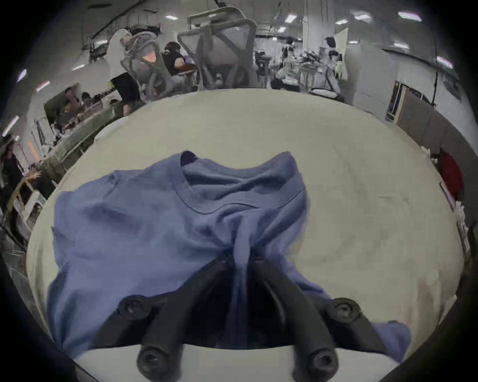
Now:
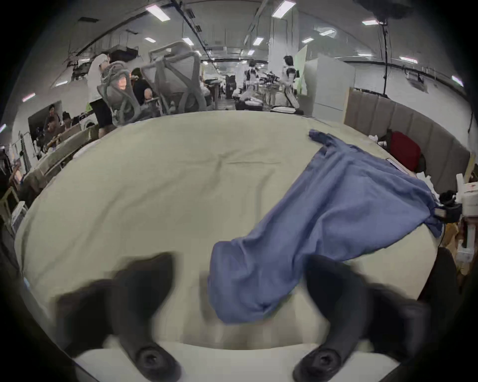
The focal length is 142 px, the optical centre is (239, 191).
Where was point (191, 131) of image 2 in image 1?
[286, 118]
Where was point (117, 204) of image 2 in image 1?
hidden
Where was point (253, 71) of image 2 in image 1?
[291, 48]
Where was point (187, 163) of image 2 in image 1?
[348, 192]
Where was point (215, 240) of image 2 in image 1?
out of view
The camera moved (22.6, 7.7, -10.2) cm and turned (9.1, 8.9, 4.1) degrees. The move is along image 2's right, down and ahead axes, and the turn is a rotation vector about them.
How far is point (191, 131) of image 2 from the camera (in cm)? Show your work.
In image 1: (286, 118)
Lens distortion: too large to triangulate
Estimated depth ≈ 45.9 cm
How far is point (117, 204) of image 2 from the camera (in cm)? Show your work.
In image 1: hidden, so can't triangulate
Estimated depth ≈ 17.6 cm
